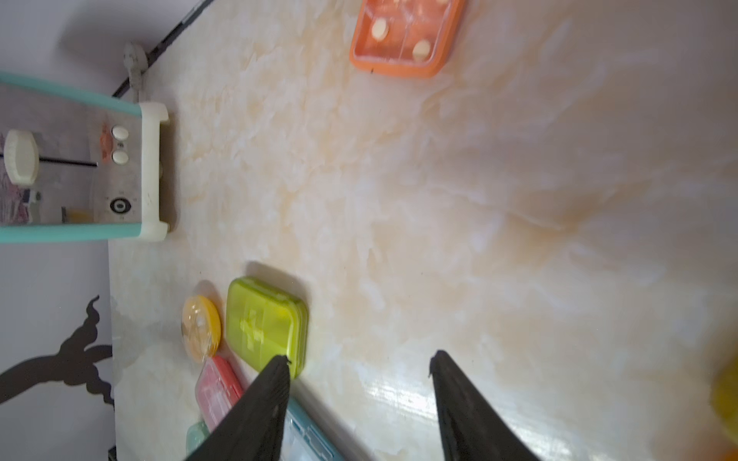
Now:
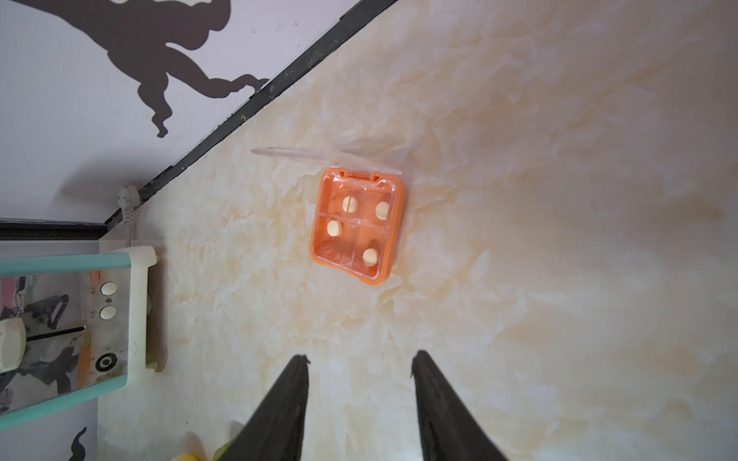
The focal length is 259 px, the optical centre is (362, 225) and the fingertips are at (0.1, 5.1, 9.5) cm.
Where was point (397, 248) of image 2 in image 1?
[455, 38]
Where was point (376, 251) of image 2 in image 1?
[429, 42]
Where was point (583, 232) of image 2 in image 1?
out of view
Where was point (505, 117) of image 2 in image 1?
out of view
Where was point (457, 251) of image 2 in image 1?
[528, 30]
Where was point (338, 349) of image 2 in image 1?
[369, 168]
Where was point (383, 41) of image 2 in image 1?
out of view
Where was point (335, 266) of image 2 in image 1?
[379, 64]
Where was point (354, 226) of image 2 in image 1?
[404, 25]
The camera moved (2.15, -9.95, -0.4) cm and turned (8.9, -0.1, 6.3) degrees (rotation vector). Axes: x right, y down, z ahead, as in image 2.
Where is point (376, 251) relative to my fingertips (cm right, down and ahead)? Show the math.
Match in image 1: (429, 42)
Lens distortion: small
Corrected for the turn = (429, 42) rotated by (-8.9, 0.1, -6.3) degrees = (407, 91)
Parallax in y = 91 − 251 = -160 px
Pixels from centre = 91 − 225 = -134 px
Depth = (focal length × move down − pixels from centre × move ahead) ÷ parallax = (259 × (-9.95) − (-134) × (-0.4)) ÷ (-160) = (-2577.05 − 53.6) ÷ (-160) = -2630.65 ÷ (-160) = 16.4 cm
Right of the camera = (x − centre x) × depth ÷ focal length = (376 − 362) × 16.4 ÷ 259 = 0.9 cm
Down from the camera = (y − centre y) × depth ÷ focal length = (251 − 225) × 16.4 ÷ 259 = 1.6 cm
Offset = (right, down, depth) − fingertips = (0.9, 1.6, 16.4) − (0.1, 5.1, 9.5) = (0.8, -3.5, 6.9) cm
If I closed now, would that point be between the fingertips? no
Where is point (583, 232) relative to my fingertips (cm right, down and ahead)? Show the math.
Match in image 1: out of view, so can't triangulate
Depth by eye ≈ 12.5 cm
Right of the camera = (x − centre x) × depth ÷ focal length = (583 − 362) × 12.5 ÷ 259 = 10.7 cm
Down from the camera = (y − centre y) × depth ÷ focal length = (232 − 225) × 12.5 ÷ 259 = 0.3 cm
Offset = (right, down, depth) − fingertips = (10.7, 0.3, 12.5) − (0.1, 5.1, 9.5) = (10.6, -4.8, 3.0) cm
If I closed now, would that point be between the fingertips? no
